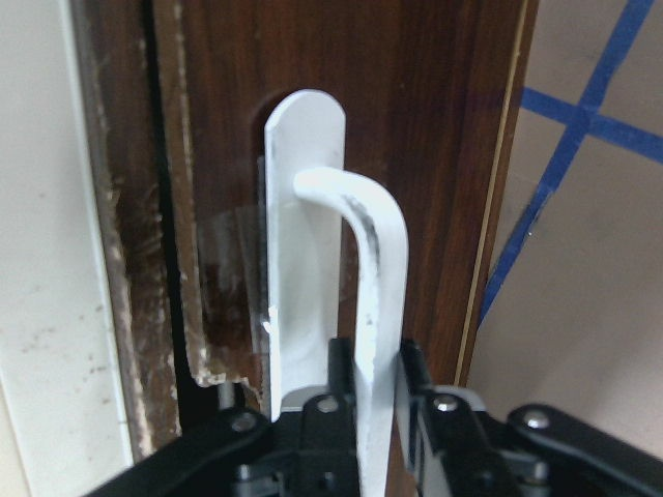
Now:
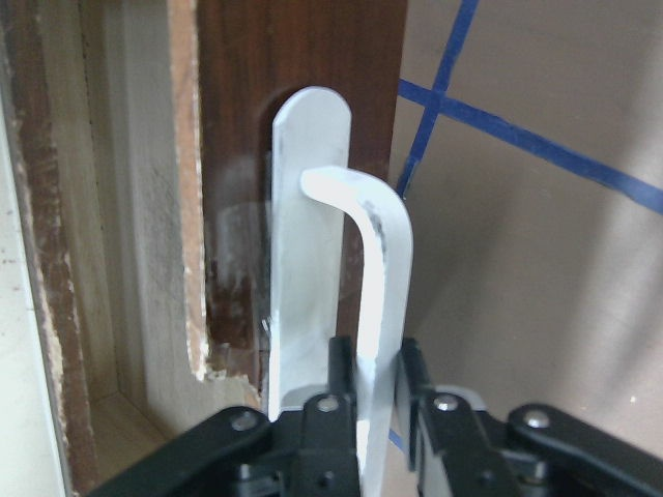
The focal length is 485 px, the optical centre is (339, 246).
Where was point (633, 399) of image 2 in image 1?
out of view
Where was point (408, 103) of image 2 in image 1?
[542, 119]
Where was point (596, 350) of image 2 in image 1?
out of view
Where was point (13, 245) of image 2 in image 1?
[104, 349]
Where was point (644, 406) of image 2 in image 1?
out of view
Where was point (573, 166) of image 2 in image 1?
out of view
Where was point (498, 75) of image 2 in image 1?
out of view
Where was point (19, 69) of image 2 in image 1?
[116, 121]
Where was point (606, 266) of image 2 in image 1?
out of view
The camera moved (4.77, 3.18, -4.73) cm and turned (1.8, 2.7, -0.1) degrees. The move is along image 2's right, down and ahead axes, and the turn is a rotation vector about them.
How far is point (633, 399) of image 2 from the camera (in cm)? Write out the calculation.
Same point in image 1: out of view, so can't triangulate
Estimated depth ≈ 24.5 cm
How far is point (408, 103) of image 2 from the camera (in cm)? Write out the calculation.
Same point in image 1: (542, 119)
Lens distortion: small
Without the rotation = (542, 119) rotated by (-1.8, -2.7, 0.1) degrees = (514, 138)
Parallax in x = 514 − 408 = 106 px
Pixels from centre = 514 − 339 = 175 px
Depth = (focal length × move right − pixels from centre × move ahead) / parallax = (485 × 4.77 − 175 × (-4.73)) / 106 = (2313.45 − (-827.75)) / 106 = 3141.2 / 106 = 29.6 cm
